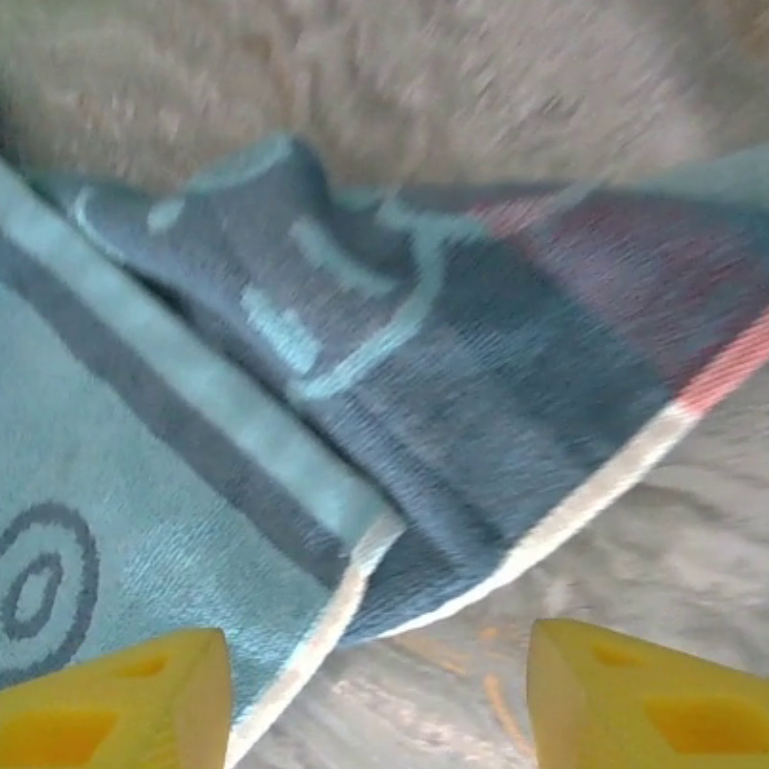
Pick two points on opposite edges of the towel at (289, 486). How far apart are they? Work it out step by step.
Physical span ~ 12.8 cm
Edge pixels: (266, 727), (321, 165)
Apparent span = sqrt((321 - 266)**2 + (727 - 165)**2) = 565 px
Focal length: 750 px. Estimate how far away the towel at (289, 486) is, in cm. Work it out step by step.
Depth = focal length * physical span / apparent span = 750 * 12.8 / 565 = 17.0 cm
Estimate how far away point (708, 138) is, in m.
0.161
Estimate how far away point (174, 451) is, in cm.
17.7
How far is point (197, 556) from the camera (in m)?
0.171
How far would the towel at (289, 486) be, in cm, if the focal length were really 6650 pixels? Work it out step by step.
Depth = focal length * physical span / apparent span = 6650 * 12.8 / 565 = 150.7 cm
